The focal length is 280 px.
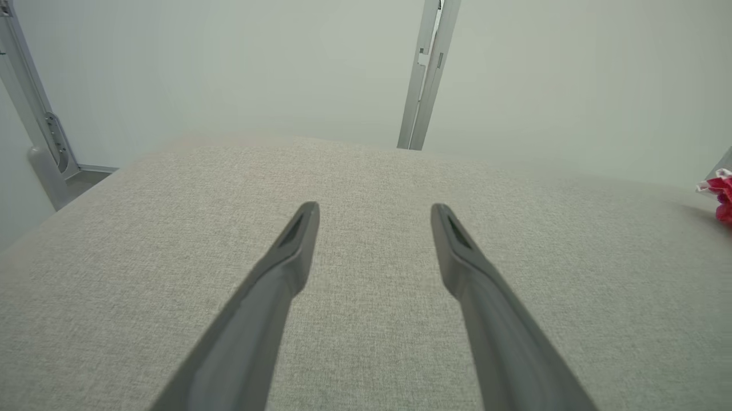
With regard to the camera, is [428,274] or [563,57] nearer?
[428,274]

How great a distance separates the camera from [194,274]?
8.37 inches

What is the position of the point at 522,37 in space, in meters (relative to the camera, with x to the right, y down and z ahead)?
(0.368, -0.372, 0.642)

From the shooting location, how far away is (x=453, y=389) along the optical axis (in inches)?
6.74

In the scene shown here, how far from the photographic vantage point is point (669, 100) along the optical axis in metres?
0.704

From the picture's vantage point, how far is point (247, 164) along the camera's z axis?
0.359m

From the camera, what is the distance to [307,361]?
174 millimetres

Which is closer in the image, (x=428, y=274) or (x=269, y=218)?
(x=428, y=274)

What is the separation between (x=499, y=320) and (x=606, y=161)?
3.325 ft

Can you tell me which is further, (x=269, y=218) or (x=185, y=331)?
(x=269, y=218)

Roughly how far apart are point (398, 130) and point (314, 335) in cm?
65.4

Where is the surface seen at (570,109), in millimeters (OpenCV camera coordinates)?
(544, -229, 728)

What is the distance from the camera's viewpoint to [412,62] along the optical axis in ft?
2.223

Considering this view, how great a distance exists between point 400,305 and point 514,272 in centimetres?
11.7

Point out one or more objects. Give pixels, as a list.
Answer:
- garment (719, 193)

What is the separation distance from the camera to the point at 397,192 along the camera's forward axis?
337 mm

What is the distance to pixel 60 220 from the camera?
257 millimetres

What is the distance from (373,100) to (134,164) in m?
0.533
